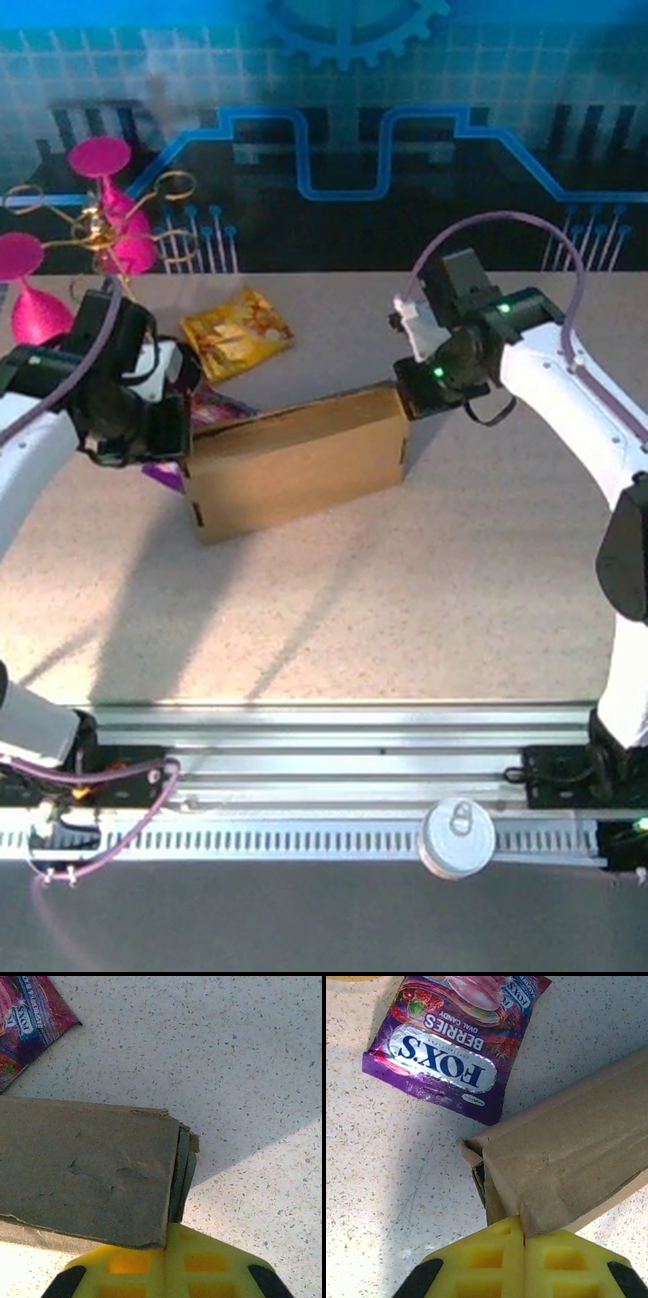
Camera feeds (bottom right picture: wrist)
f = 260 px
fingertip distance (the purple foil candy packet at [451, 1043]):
19.4 centimeters
